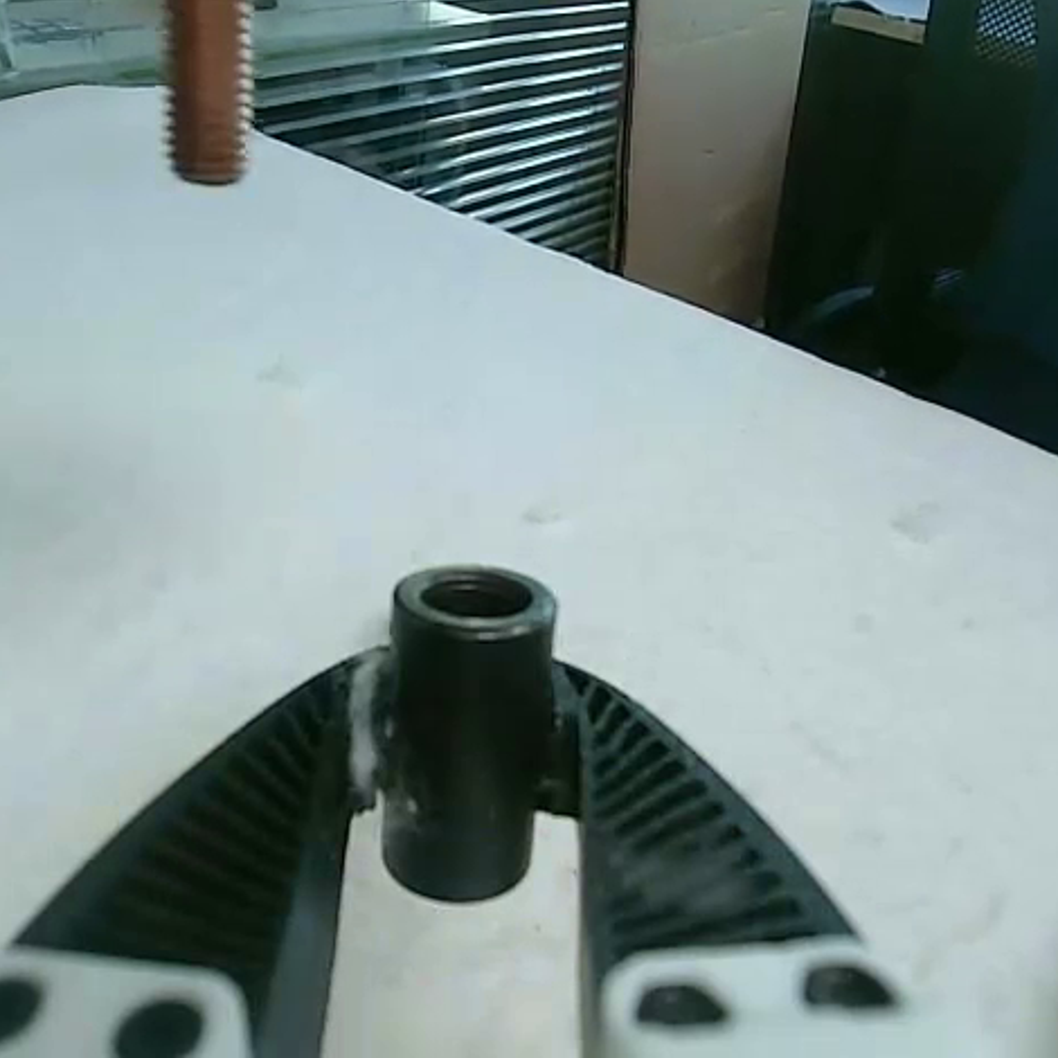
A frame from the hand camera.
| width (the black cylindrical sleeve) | 19 mm |
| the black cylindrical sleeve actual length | 42 mm |
